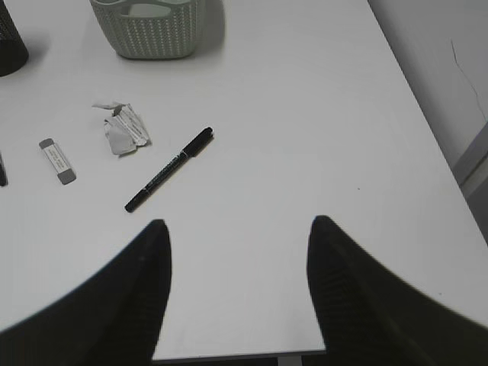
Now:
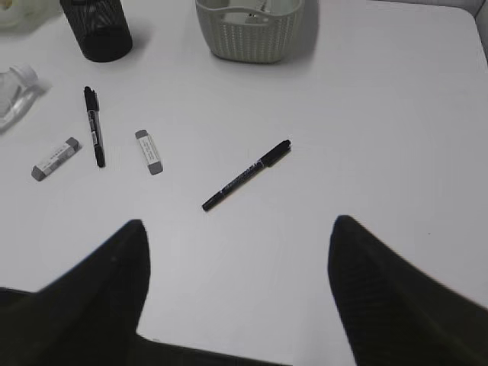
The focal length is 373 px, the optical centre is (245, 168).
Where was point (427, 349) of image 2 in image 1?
on the gripper
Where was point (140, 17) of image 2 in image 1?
[35, 28]
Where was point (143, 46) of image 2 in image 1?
[42, 55]
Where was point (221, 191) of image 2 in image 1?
[145, 188]
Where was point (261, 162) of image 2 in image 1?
[184, 152]
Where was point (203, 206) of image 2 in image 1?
[126, 207]
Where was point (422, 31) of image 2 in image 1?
[323, 15]
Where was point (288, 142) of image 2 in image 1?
[210, 129]
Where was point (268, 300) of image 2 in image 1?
[209, 290]
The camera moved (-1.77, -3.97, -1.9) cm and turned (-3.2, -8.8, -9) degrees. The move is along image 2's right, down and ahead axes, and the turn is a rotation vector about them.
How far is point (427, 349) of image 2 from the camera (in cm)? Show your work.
Same point in image 1: it moves with the camera, so can't triangulate
Estimated depth ≈ 6.4 cm
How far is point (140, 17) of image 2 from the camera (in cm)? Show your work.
Same point in image 1: (35, 28)
Lens distortion: small
Corrected for the turn = (35, 28) rotated by (3.2, 8.8, 9) degrees = (125, -12)
Disparity in y = -12 − 17 = -29 px
Pixels from centre = -12 − 168 = -180 px
Depth = (focal length × move down − pixels from centre × move ahead) ÷ disparity = (373 × (-3.97) − (-180) × (-1.9)) ÷ (-29) = (-1480.81 − 342) ÷ (-29) = -1822.81 ÷ (-29) = 62.9 cm
